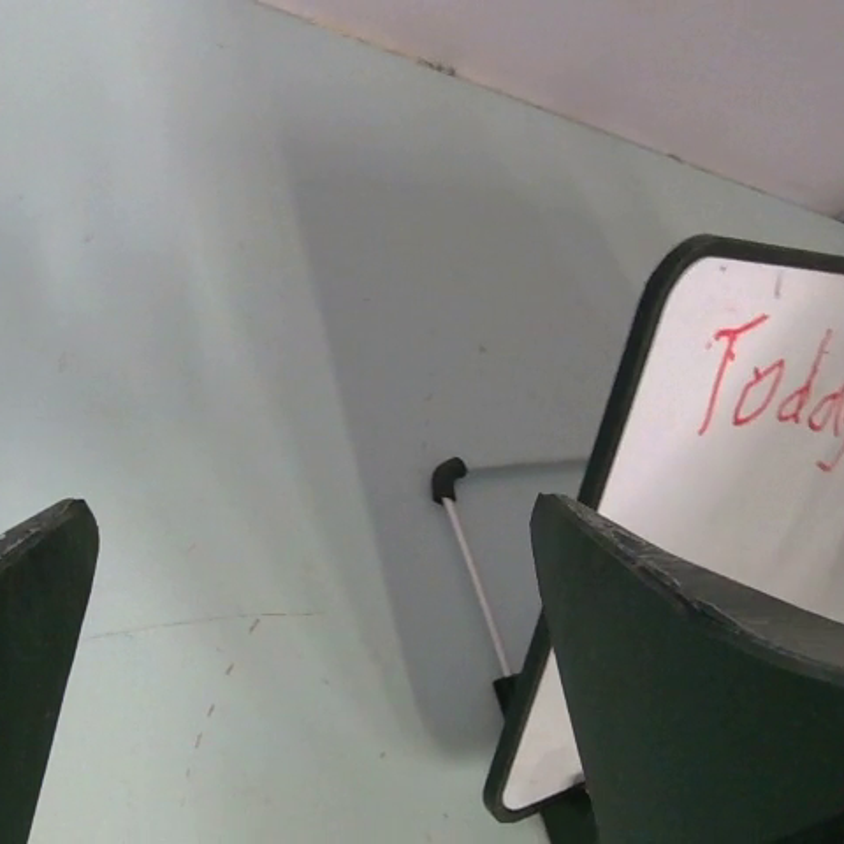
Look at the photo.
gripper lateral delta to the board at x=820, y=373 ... Right 17.5 centimetres.
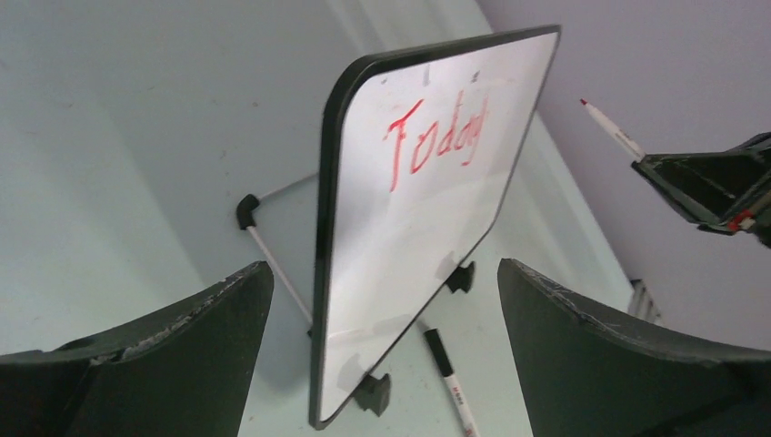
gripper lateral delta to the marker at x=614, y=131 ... Right 21.3 centimetres.
